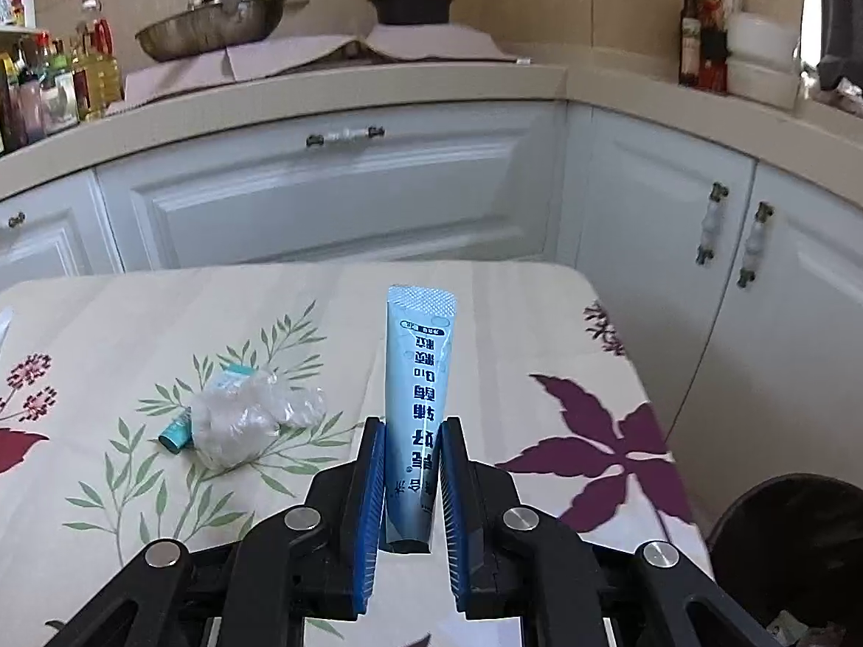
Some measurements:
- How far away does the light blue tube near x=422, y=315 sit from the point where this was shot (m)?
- about 0.147 meters
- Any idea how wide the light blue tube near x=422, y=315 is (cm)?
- about 1.6 centimeters
